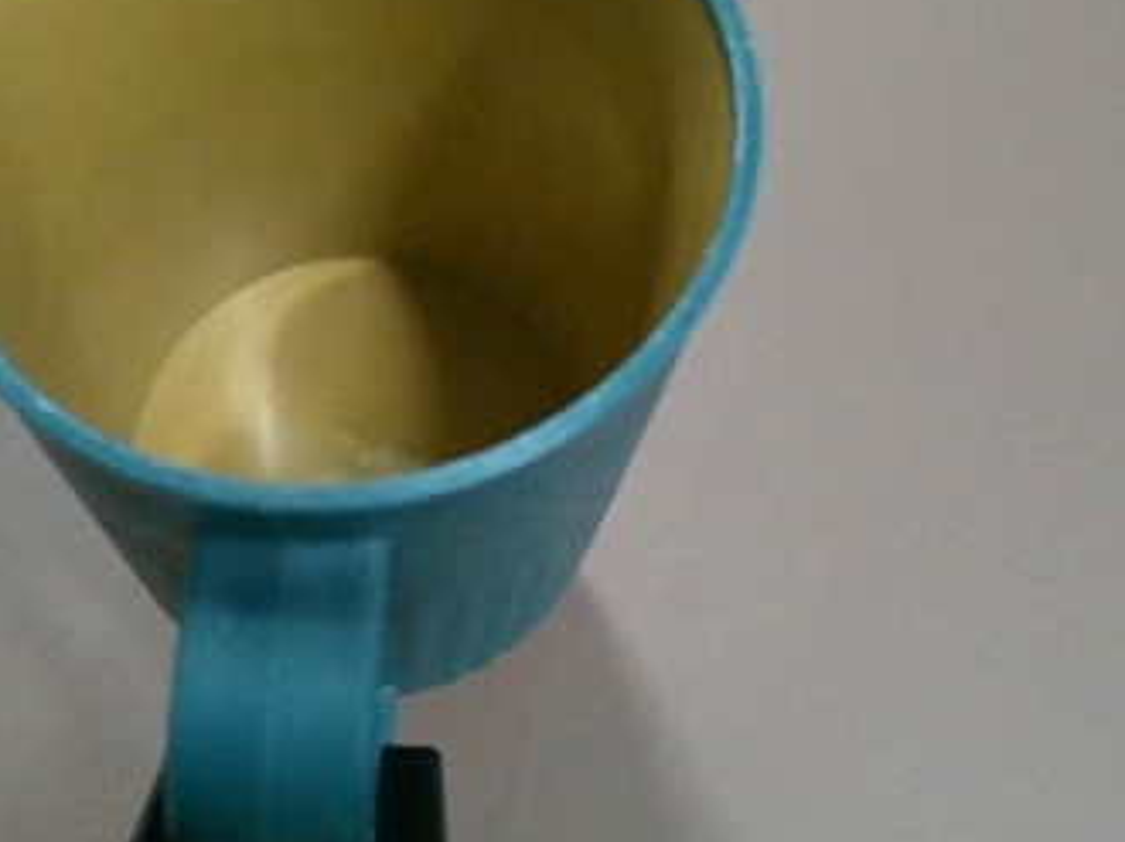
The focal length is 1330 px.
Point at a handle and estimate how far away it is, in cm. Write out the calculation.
Position in the image: (281, 700)
Edges: (176, 697), (389, 721)
Apparent size = sqrt((389 - 176)**2 + (721 - 697)**2) = 214 px
Actual size ~ 1.7 cm
Depth = focal length * actual size / apparent size = 1330 * 1.7 / 214 = 10.6 cm
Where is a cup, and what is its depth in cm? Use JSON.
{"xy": [332, 117], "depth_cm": 16.9}
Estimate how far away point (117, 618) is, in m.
0.241
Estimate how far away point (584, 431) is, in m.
0.108
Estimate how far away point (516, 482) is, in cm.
10.9
